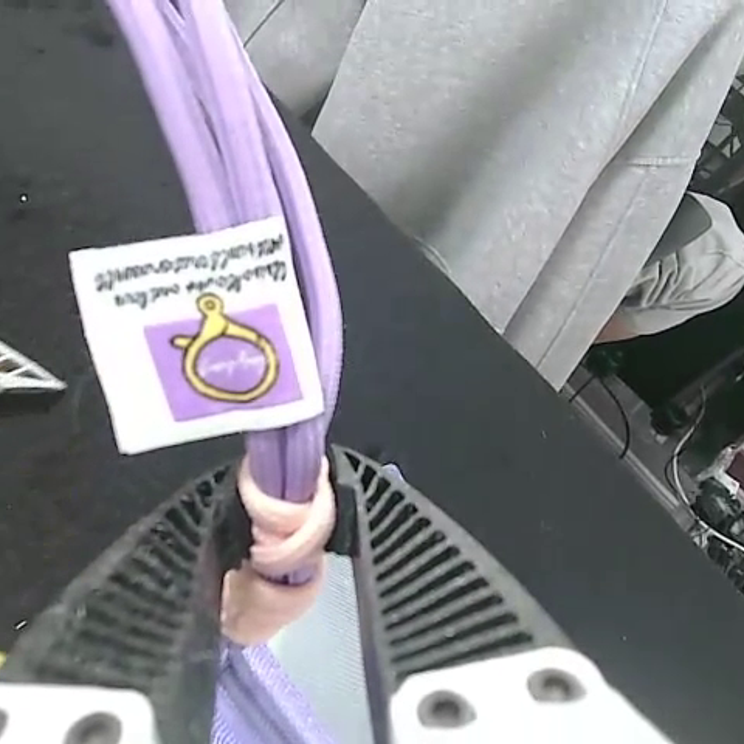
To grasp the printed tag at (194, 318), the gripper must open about 31 millimetres.
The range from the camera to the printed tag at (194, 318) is 100 millimetres.
